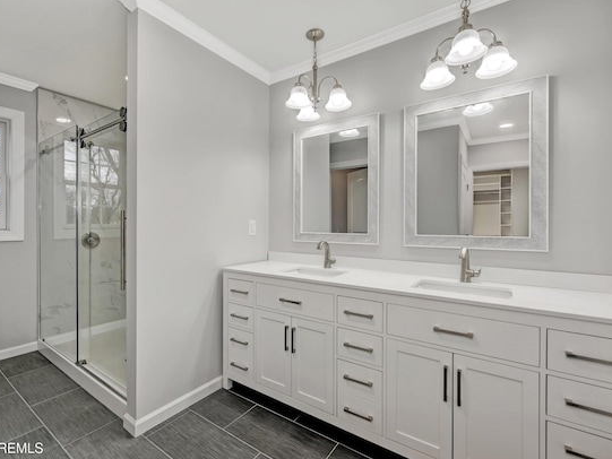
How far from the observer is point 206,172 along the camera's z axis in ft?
7.08

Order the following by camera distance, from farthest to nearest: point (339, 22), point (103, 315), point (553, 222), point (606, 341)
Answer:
point (103, 315) → point (339, 22) → point (553, 222) → point (606, 341)

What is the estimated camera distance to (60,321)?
2.62m

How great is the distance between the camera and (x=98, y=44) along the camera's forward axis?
2.14 m

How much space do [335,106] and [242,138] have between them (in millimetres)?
840

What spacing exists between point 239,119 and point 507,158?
1.87 metres

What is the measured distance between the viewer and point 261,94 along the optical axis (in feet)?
8.75

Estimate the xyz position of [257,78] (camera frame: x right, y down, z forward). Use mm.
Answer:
(-422, -1293, 2598)

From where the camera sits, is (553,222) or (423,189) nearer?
(553,222)

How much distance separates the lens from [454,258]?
1955mm

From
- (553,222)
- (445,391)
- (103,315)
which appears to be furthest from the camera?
(103,315)

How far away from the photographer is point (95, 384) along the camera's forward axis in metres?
2.05

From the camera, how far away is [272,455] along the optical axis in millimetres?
1601

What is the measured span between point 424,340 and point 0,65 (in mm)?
3680

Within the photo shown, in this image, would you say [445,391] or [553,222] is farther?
[553,222]

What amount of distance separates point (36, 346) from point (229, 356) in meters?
2.10

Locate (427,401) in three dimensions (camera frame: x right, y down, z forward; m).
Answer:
(0.57, 0.81, 1.47)

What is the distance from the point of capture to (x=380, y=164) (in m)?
2.21

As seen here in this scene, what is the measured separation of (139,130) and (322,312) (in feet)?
4.95

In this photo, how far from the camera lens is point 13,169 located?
263 centimetres

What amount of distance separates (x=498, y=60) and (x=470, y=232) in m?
0.92

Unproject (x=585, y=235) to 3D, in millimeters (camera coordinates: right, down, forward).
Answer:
(1406, 32, 1612)

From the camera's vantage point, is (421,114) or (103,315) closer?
(421,114)
